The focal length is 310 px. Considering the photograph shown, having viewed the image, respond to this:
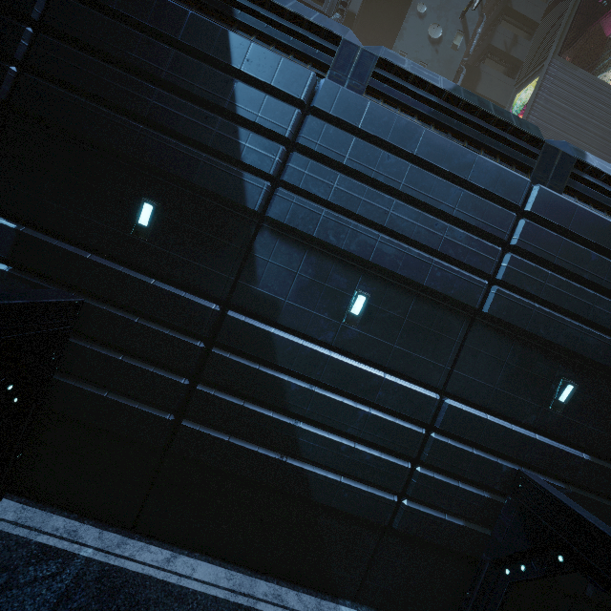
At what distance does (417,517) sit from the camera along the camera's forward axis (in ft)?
25.8

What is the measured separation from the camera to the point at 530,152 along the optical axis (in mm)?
8258

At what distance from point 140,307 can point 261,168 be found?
4278 mm

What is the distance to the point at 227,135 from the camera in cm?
706

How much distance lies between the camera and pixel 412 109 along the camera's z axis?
312 inches

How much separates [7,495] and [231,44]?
38.2ft

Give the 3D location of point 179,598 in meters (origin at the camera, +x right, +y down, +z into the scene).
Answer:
(-2.66, 6.20, 6.48)

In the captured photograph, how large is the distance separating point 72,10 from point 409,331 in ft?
34.7

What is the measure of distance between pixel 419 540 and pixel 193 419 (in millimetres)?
6764

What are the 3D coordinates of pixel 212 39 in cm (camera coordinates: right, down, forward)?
(-212, -605, 695)

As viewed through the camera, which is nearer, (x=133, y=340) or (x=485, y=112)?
(x=133, y=340)

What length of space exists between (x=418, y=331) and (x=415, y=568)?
634 centimetres

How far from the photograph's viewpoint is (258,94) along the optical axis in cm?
709

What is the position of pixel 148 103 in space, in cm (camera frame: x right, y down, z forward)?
(-354, -455, 688)

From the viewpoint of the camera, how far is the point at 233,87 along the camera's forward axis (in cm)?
703

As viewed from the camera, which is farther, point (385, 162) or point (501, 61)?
point (501, 61)

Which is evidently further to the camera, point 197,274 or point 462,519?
point 462,519

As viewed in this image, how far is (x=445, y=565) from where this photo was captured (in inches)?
323

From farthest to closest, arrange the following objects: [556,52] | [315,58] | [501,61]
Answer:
[501,61], [556,52], [315,58]

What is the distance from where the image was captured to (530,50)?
2197cm

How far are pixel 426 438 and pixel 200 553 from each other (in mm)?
6397

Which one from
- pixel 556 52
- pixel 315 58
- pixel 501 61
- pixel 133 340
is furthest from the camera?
pixel 501 61

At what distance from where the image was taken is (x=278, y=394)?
7410 millimetres
